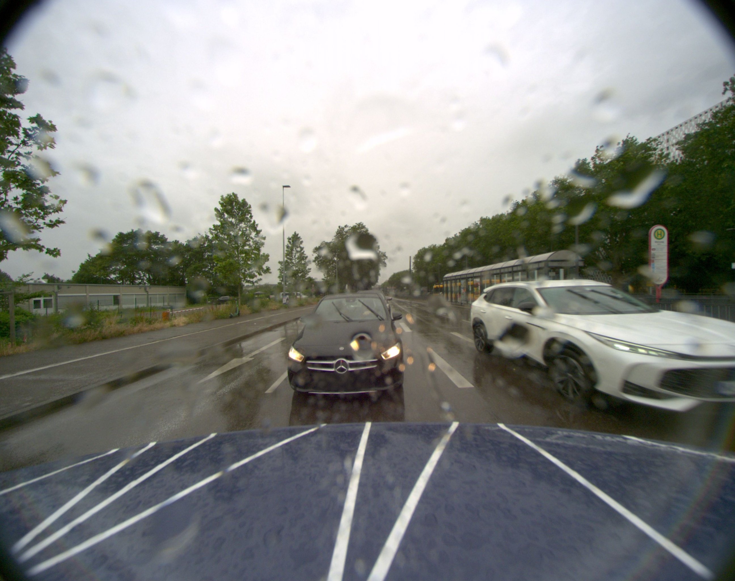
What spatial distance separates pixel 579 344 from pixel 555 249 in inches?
1935

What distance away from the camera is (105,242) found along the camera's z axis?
173 feet

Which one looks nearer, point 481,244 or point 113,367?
point 113,367

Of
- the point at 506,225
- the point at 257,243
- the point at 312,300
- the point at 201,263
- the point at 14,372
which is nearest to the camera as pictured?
the point at 14,372

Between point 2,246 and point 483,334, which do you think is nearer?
point 483,334

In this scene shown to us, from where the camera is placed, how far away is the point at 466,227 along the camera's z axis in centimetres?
6434

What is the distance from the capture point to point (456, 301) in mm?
24477

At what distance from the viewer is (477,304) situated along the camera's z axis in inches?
258

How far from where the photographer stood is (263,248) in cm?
1986

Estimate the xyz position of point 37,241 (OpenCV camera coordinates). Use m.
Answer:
(-9.86, -1.54, 7.69)

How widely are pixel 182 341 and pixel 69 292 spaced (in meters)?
41.3

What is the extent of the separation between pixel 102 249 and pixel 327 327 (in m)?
79.3

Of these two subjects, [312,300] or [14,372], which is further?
[312,300]

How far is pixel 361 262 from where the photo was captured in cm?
5579

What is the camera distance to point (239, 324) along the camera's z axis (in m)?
13.4

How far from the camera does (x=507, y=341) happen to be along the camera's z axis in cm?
475

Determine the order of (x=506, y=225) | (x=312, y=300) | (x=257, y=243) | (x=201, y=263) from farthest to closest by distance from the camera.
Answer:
(x=201, y=263)
(x=506, y=225)
(x=312, y=300)
(x=257, y=243)

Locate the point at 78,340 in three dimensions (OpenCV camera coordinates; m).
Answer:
(-8.69, 1.40, 7.71)

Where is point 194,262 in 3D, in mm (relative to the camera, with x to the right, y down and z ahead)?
(-36921, -6547, 54731)

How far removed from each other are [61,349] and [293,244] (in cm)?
2487

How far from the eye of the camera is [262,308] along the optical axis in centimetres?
2215

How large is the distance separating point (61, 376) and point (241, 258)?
44.5 feet

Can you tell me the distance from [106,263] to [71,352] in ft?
216
